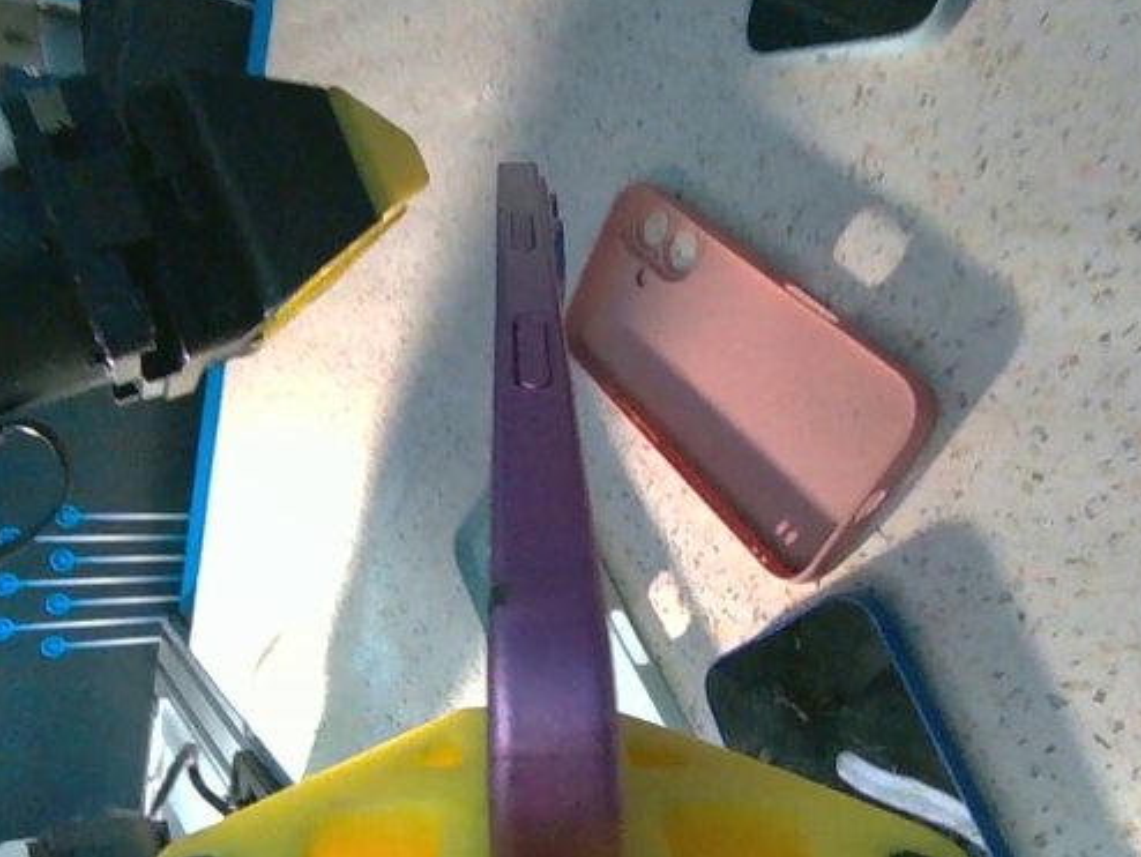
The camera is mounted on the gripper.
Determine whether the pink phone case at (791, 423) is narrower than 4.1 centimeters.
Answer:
no
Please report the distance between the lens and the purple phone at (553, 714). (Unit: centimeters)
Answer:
roughly 5.9 centimeters
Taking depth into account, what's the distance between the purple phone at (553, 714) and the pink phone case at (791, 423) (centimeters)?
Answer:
roughly 24.0 centimeters
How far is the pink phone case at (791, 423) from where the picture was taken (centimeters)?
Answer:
roughly 28.5 centimeters
